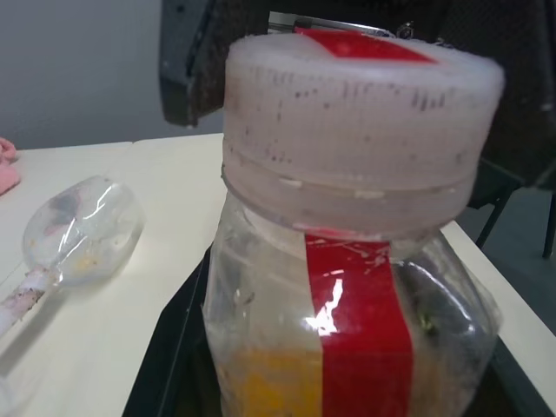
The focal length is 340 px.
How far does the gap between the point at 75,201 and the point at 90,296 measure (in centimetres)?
8.0

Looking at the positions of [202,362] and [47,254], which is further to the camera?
[47,254]

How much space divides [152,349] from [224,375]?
1.4 cm

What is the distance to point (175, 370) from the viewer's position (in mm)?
56

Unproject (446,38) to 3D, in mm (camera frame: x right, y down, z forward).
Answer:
(38, -39, 77)

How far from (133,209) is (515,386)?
0.327 metres

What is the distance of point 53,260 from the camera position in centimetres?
25.8

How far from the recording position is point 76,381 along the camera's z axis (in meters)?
0.215

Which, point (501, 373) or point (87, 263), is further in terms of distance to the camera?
point (87, 263)

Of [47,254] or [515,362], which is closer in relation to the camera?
[515,362]

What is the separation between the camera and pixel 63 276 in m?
0.267

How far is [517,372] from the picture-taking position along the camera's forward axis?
0.198ft

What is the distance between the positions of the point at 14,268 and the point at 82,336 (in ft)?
0.449

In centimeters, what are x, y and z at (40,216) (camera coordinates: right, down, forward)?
(-19.1, 0.5, 27.5)

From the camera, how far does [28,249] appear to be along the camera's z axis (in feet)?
0.852

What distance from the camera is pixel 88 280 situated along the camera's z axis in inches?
11.27

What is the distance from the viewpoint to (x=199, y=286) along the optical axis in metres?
0.069

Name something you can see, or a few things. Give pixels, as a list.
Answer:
- bottle [347,322]
